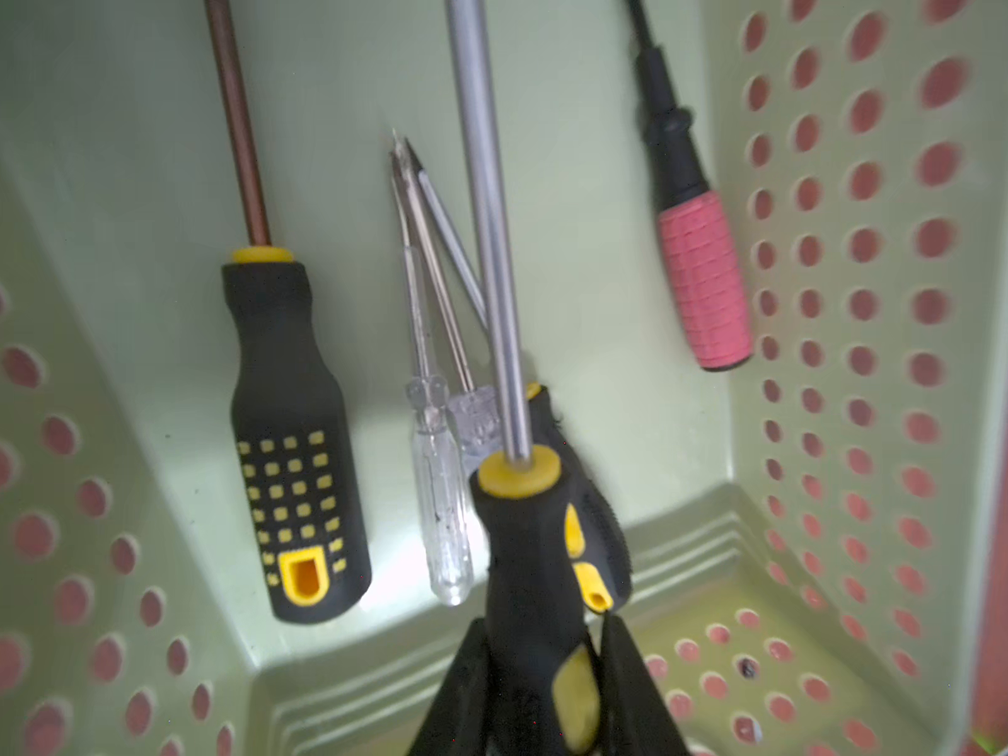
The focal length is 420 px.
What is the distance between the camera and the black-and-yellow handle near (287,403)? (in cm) 11.0 centimetres
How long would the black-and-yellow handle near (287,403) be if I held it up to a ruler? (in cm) 9.7 centimetres
